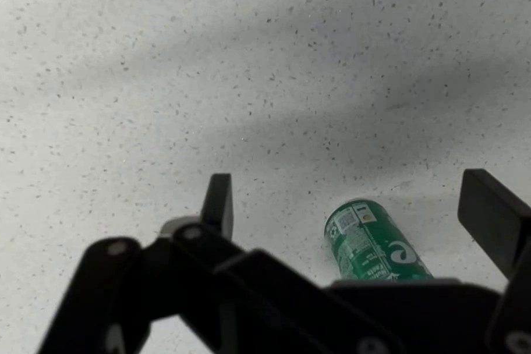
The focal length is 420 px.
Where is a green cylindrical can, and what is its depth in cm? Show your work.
Pixel: (374, 252)
Edges: (340, 273), (400, 231)
Span in the image = √((400 − 340)² + (273 − 231)²) = 73 px
Actual span ≈ 5.3 cm
Distance = focal length × actual span ÷ span in the image = 420 × 5.3 ÷ 73 = 30.5 cm
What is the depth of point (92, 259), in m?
0.101
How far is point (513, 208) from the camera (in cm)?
12.6
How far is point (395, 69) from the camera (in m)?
0.312
